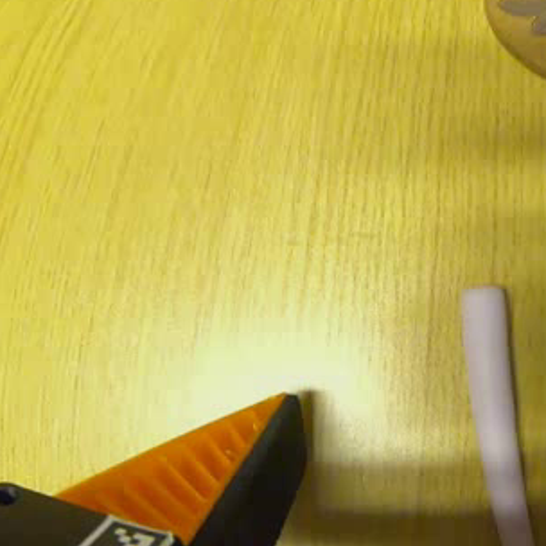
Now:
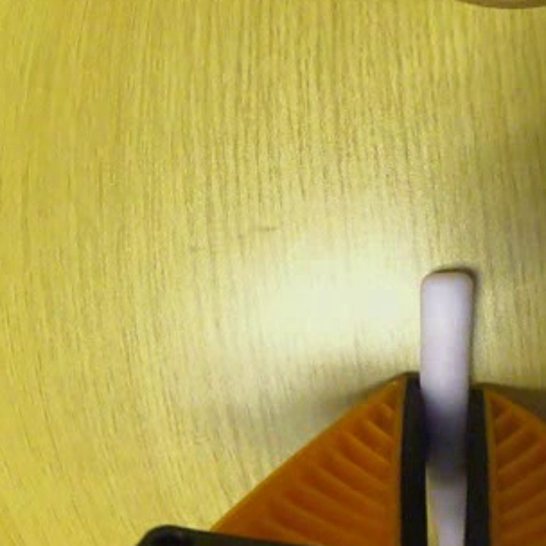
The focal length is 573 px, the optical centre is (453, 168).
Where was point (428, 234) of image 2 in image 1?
[505, 259]
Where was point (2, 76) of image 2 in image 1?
[119, 59]
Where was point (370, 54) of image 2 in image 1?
[476, 109]
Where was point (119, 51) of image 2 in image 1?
[250, 63]
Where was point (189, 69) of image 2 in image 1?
[316, 92]
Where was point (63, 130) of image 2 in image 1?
[179, 119]
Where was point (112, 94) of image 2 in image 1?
[236, 98]
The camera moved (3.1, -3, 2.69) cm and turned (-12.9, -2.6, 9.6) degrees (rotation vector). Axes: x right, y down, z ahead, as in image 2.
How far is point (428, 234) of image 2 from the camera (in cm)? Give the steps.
In image 1: (505, 259)
Lens distortion: too large to triangulate
Estimated depth ≈ 14.4 cm
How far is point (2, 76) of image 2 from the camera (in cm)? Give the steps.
In image 1: (119, 59)
Lens distortion: too large to triangulate
Estimated depth ≈ 15.4 cm
